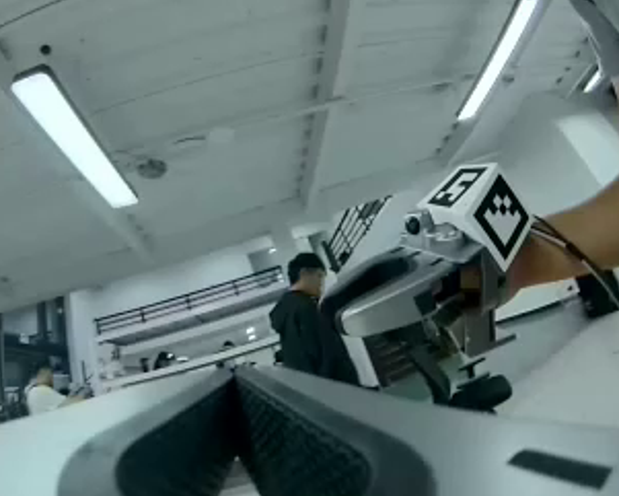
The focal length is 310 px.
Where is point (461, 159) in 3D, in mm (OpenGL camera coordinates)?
(2358, 1289, -4583)

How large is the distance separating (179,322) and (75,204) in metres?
1.484

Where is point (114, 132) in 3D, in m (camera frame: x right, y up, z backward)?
(-1.335, 0.802, -1.774)

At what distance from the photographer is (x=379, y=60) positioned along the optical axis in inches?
89.47

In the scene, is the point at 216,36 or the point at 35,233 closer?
the point at 216,36

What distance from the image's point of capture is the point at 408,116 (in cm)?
320.8

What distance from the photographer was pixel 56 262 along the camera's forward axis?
2.866m

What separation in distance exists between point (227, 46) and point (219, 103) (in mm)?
469

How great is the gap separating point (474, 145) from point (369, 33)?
3.175m

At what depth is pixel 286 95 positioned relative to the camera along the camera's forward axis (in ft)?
7.288

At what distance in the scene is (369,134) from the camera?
3.225 meters

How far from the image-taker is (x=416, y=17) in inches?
78.53

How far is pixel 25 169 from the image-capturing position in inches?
63.82

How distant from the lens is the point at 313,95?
2340mm

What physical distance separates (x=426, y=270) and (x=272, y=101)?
7.573ft

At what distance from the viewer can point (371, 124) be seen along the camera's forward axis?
3060mm

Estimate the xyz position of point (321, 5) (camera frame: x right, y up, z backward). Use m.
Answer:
(0.147, 1.492, -1.624)

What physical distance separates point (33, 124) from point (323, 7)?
6.234 ft

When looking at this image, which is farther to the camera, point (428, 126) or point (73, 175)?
point (428, 126)

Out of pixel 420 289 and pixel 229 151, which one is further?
pixel 229 151

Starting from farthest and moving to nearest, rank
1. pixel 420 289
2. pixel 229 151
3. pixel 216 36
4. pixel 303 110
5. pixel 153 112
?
pixel 229 151
pixel 303 110
pixel 153 112
pixel 216 36
pixel 420 289

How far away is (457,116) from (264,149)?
1.867m

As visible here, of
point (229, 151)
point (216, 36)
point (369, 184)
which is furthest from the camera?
point (369, 184)
